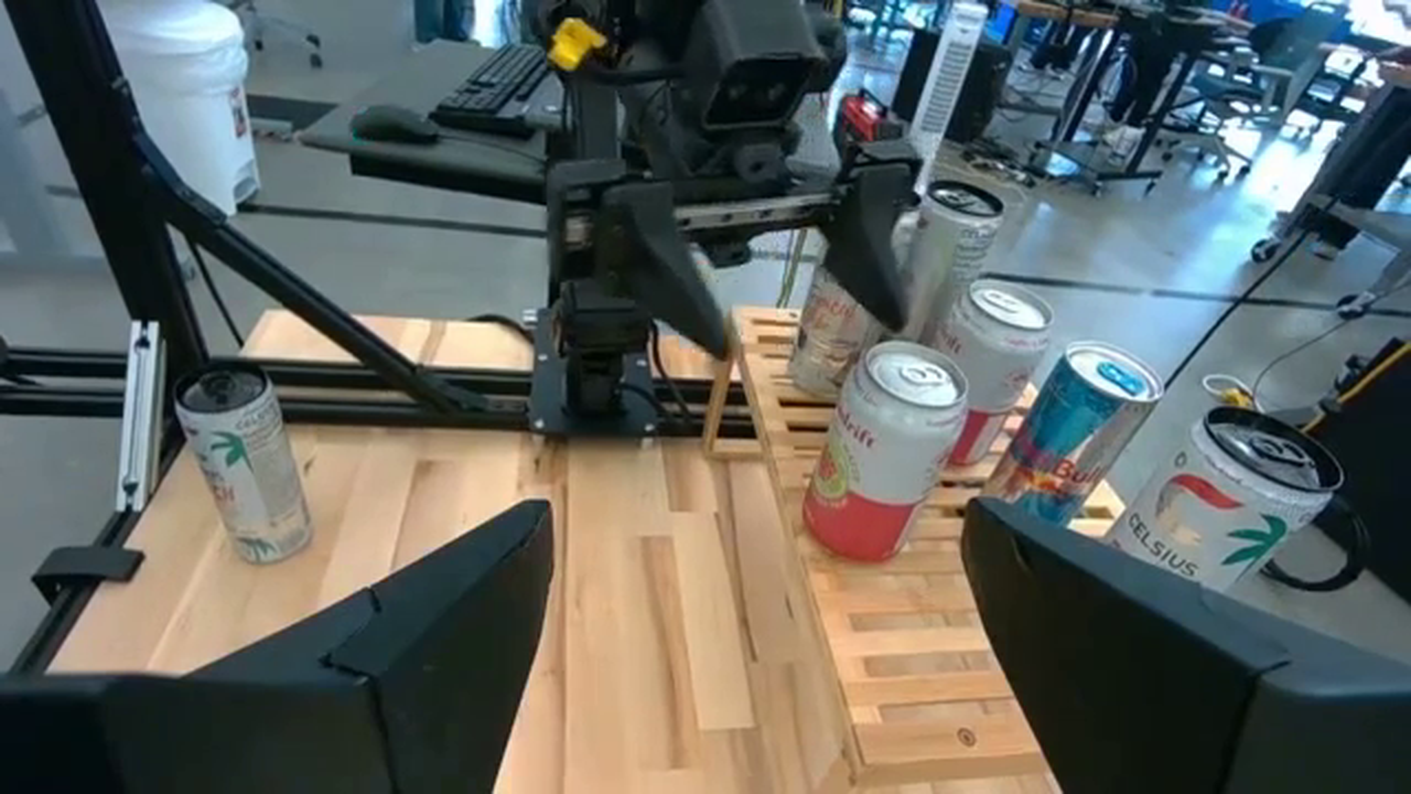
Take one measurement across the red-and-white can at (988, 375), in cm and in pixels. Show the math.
Physical span: about 6.2 cm
Edges: (933, 345), (1020, 393)
Apparent span = sqrt((1020 - 933)^2 + (393 - 345)^2) = 99 px
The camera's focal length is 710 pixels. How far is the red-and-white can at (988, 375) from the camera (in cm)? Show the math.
Depth = focal length * physical span / apparent span = 710 * 6.2 / 99 = 44.5 cm
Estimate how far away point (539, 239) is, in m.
2.781
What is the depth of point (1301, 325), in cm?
325.2
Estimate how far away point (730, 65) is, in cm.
29.1
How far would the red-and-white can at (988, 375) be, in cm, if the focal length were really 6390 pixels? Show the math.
Depth = focal length * physical span / apparent span = 6390 * 6.2 / 99 = 400.2 cm
